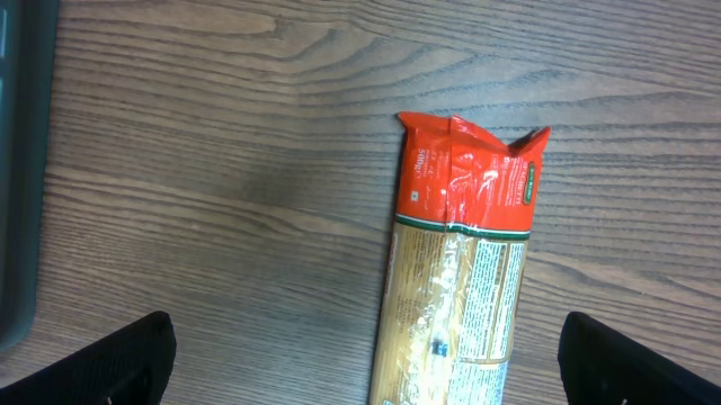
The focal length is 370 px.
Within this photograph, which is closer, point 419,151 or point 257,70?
point 419,151

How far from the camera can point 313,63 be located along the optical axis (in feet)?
0.78

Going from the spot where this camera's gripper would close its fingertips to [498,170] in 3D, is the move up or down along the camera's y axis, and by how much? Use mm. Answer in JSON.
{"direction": "up", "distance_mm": 52}

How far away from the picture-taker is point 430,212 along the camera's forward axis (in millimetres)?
212

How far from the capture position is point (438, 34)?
0.23m

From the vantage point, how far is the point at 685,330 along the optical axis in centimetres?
25.0

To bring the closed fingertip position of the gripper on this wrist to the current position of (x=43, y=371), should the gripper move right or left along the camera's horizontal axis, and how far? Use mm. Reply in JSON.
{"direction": "left", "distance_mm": 58}

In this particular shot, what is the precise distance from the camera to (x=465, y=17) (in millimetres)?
231

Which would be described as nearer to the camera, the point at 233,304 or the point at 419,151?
the point at 419,151

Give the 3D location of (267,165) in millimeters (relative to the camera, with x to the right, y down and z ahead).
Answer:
(-63, -25, 244)

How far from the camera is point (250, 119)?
24.1cm

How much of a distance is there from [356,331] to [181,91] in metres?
0.20

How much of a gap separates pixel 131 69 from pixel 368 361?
25.6 cm

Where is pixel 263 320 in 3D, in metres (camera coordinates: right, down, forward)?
(-0.070, 0.082, 0.257)

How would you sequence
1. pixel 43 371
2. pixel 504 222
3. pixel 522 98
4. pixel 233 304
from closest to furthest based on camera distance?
pixel 43 371, pixel 504 222, pixel 522 98, pixel 233 304

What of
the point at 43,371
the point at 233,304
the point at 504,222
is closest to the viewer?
the point at 43,371

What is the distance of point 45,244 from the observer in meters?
0.26

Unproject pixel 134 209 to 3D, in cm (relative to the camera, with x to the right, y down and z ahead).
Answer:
(-15.7, 0.4, 25.1)

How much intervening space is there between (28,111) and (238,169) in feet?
0.44

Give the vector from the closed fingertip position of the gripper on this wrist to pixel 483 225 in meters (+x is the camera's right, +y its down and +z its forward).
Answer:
(0.070, -0.021, 0.113)

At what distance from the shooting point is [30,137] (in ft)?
0.77

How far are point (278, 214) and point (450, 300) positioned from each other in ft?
0.41

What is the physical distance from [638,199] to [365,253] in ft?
0.61

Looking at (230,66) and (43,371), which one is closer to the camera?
(43,371)

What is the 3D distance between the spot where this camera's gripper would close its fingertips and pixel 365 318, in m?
0.17

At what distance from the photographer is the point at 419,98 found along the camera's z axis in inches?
9.32

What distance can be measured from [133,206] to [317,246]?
0.13m
